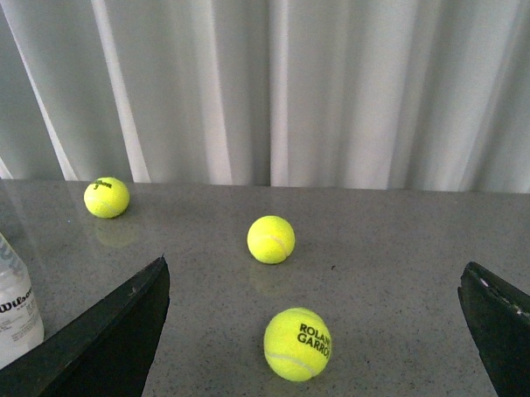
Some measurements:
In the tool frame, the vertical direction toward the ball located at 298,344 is down.
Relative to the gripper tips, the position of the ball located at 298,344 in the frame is lower.
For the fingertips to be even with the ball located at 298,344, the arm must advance 14cm.
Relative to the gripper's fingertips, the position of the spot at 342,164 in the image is higher.
